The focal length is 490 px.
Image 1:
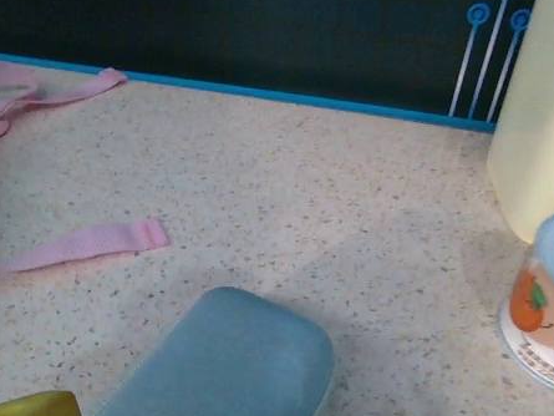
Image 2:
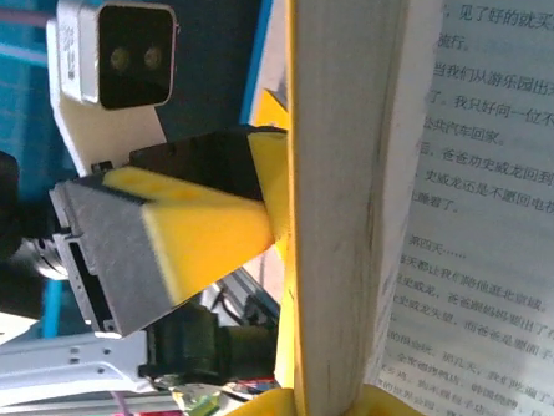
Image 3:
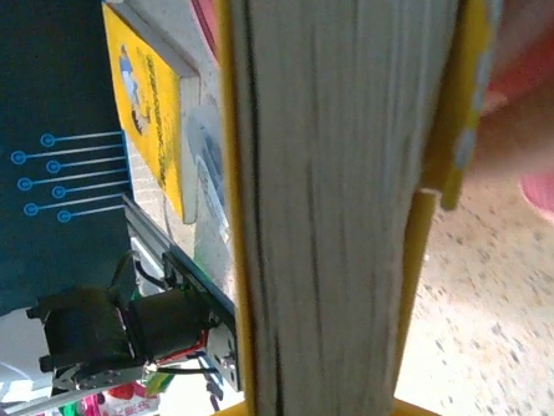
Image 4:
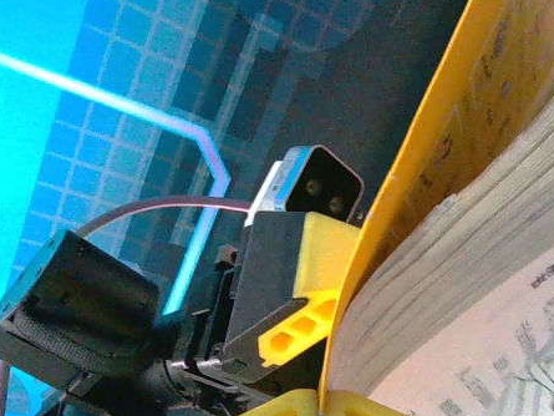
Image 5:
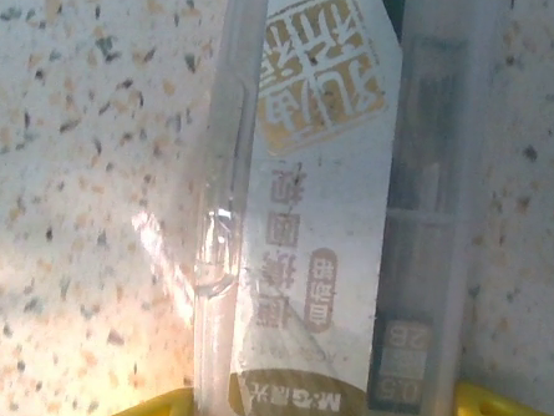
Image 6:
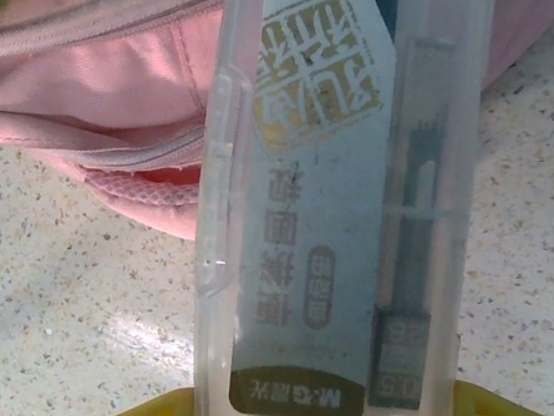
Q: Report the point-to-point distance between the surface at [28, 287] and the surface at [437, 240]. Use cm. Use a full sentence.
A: The surface at [437, 240] lies at a distance from the surface at [28, 287] of about 25.3cm.
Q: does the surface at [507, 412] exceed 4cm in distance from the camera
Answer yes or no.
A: Yes.
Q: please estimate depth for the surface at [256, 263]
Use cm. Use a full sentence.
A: The surface at [256, 263] is at a depth of 7.6cm.
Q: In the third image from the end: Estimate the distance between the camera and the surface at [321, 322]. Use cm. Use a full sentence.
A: The camera sees the surface at [321, 322] at a depth of 16.0cm.
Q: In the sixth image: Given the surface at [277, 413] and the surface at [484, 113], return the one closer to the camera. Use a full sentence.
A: Checking the surface at [277, 413] against the surface at [484, 113], the one with less depth is the surface at [277, 413].
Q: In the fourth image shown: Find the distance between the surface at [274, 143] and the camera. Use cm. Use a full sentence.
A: The depth of the surface at [274, 143] is 62.0cm.
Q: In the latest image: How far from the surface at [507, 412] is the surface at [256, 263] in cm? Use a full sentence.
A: The surface at [507, 412] lies at a distance from the surface at [256, 263] of about 4.7cm.
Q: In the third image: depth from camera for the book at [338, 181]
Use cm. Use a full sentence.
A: The estimated depth of the book at [338, 181] from the camera is 4.6cm.
